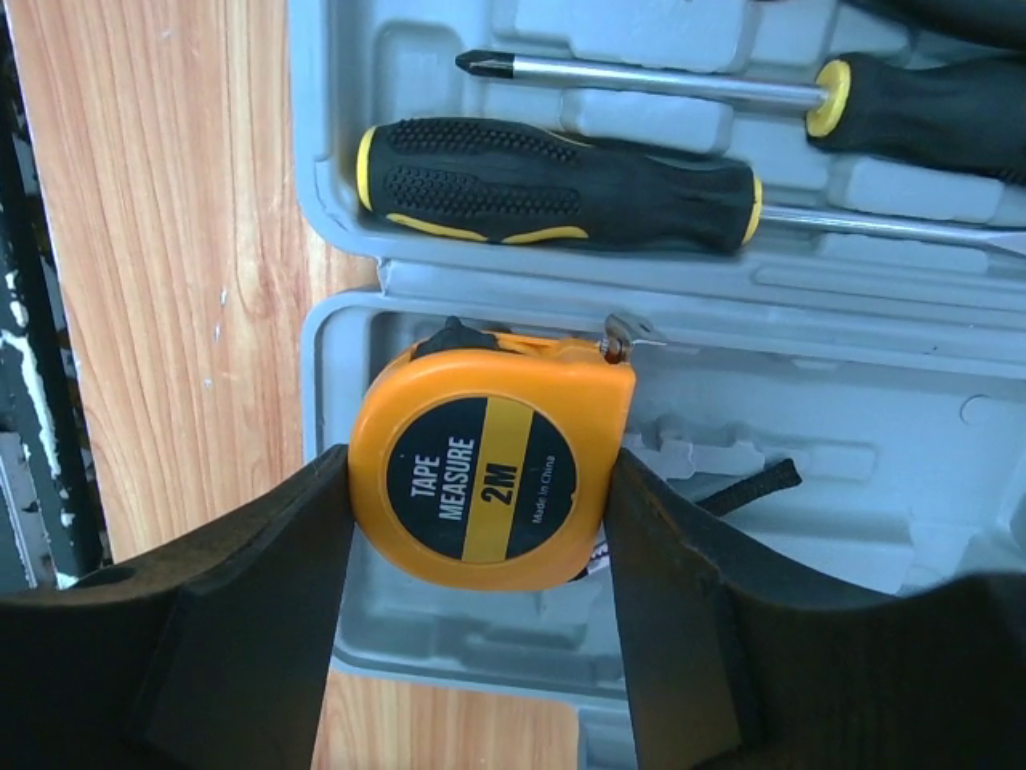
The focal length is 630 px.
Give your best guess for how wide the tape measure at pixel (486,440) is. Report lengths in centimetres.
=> Somewhere near 5 centimetres.
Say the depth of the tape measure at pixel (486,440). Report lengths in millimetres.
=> That's 128 millimetres.
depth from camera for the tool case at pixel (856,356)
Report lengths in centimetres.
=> Depth: 14 centimetres.
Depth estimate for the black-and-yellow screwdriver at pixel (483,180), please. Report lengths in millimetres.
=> Roughly 125 millimetres from the viewpoint.
